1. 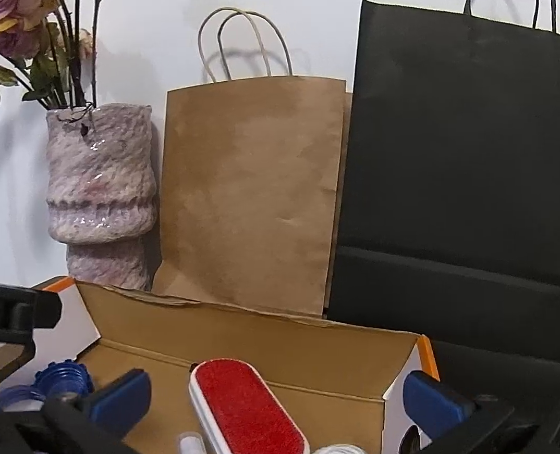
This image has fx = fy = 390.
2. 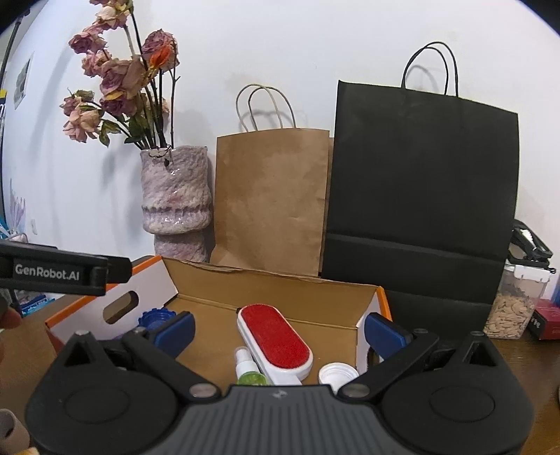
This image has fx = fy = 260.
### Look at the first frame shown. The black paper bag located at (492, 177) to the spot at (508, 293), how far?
88 mm.

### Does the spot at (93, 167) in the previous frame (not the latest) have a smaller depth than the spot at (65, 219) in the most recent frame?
Yes.

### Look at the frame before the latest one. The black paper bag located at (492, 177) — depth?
250 mm.

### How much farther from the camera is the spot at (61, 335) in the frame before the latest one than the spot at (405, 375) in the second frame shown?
238 mm.

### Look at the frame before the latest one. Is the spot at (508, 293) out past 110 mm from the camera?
Yes.

